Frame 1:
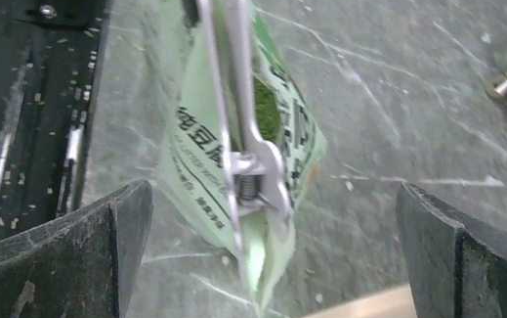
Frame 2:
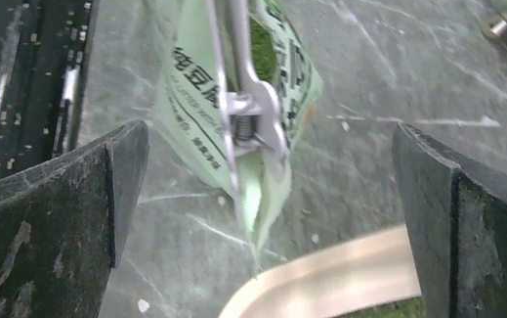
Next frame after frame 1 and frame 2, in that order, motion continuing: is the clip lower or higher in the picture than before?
higher

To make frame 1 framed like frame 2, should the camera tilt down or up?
down

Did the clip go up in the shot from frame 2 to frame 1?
no

